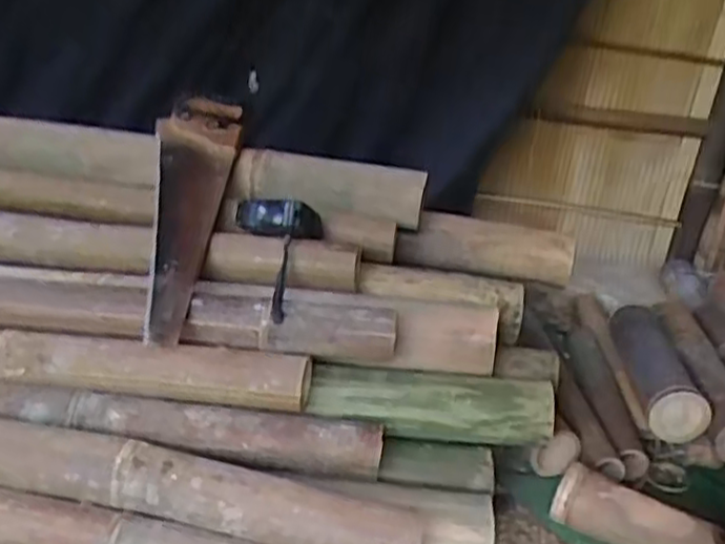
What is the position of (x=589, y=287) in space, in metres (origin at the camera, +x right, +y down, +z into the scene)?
(0.440, 0.029, 1.479)

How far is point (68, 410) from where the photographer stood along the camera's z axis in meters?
0.777

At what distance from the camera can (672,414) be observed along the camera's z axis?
97.4 cm

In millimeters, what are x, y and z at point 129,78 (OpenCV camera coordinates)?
(-465, -388, 1529)

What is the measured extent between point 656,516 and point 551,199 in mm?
1329

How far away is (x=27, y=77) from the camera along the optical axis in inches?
57.96

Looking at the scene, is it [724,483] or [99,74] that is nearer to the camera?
[724,483]

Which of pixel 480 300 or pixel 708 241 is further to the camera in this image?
pixel 708 241

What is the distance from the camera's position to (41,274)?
828 millimetres

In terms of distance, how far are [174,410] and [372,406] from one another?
0.677 feet

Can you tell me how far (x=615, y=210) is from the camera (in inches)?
83.57

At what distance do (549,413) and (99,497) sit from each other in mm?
464

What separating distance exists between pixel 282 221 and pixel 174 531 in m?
0.349

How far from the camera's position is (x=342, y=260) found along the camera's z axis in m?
0.876

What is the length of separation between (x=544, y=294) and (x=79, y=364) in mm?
896

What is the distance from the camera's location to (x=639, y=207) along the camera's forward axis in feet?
6.979

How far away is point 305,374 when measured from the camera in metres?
0.804

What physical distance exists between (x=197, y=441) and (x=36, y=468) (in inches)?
5.91

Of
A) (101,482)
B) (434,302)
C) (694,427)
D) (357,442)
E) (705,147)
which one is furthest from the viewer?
(705,147)

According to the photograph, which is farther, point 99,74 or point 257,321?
point 99,74

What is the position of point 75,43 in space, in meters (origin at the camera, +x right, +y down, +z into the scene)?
(-0.540, -0.430, 1.438)

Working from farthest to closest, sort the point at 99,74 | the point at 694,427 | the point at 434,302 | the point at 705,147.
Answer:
the point at 705,147
the point at 99,74
the point at 694,427
the point at 434,302

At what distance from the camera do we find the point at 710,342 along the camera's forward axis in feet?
3.806
